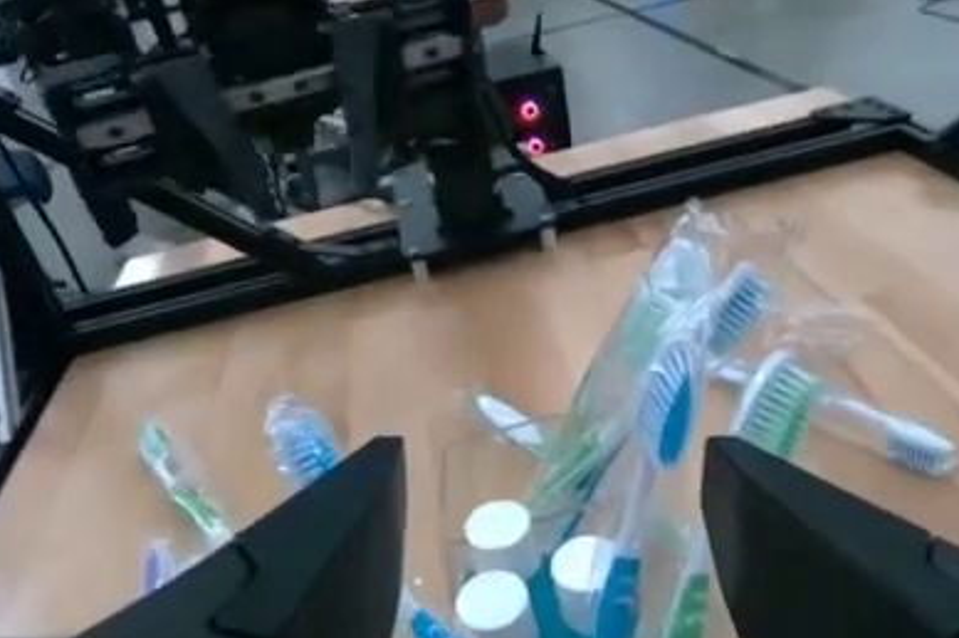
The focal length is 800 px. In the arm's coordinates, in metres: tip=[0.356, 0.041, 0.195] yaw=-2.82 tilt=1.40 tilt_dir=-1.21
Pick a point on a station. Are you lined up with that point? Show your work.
Station: pixel (567, 565)
Spot straight below the gripper: below the picture
Offset right in the picture ≈ -0.010 m
Offset up in the picture ≈ 0.092 m
Picture right, in the arm's axes = (cos(yaw), sin(yaw)) = (cos(-2.82), sin(-2.82)) = (-0.949, -0.316)
Picture up, in the arm's axes = (-sin(yaw), cos(yaw)) = (0.316, -0.949)
Move = offset right * picture right + offset up * picture up = -0.010 * (-0.949, -0.316) + 0.092 * (0.316, -0.949) = (0.039, -0.084) m
New position = tip + move = (0.356, 0.041) + (0.039, -0.084) = (0.395, -0.043) m
Length of the move = sqrt(0.039^2 + (-0.084)^2) = 0.093 m
Lined up (within 0.02 m)? 0.093 >= 0.02, so no
